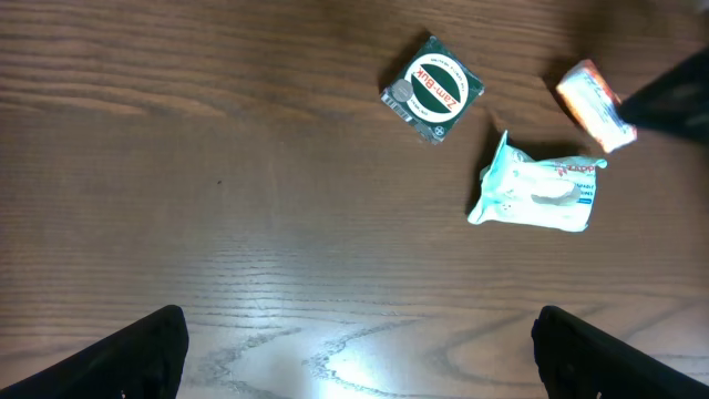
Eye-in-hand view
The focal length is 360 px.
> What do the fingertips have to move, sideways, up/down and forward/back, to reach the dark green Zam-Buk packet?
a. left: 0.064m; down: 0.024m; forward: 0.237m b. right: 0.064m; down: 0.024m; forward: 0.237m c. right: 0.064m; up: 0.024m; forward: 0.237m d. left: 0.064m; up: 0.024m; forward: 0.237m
c. right: 0.064m; up: 0.024m; forward: 0.237m
